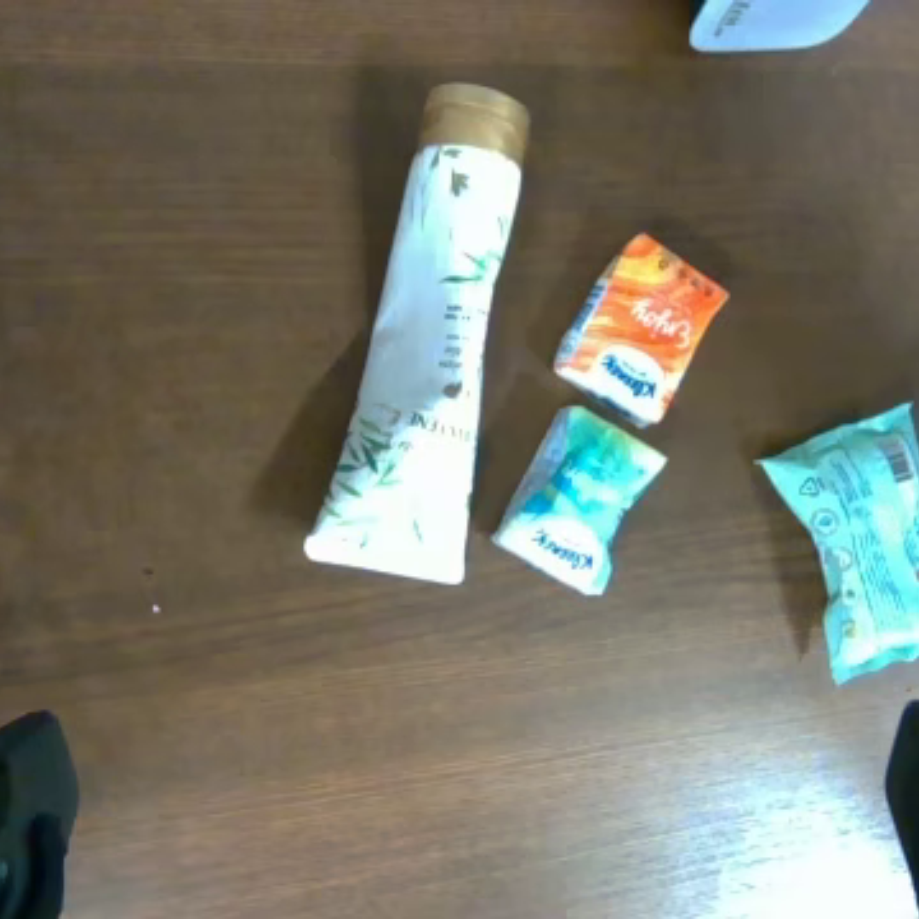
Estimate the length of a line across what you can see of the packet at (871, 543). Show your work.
True size ≈ 11.5 cm
Edges: (833, 431), (911, 656)
Size in pixels = √((911 − 833)² + (656 − 431)²) = 238 px
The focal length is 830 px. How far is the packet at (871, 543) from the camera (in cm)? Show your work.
Distance = focal length × true size / size in pixels = 830 × 11.5 / 238 = 40.1 cm
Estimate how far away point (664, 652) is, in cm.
40.7
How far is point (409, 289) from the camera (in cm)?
35.5
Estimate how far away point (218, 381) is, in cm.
36.8
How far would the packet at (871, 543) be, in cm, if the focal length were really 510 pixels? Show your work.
Distance = focal length × true size / size in pixels = 510 × 11.5 / 238 = 24.6 cm
